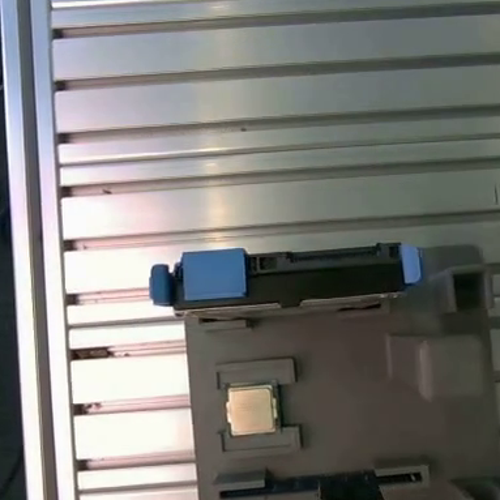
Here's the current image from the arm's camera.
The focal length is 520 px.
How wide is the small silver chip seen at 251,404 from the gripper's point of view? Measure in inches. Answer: 1.3 inches
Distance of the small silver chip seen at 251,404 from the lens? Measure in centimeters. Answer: 35.5 centimeters
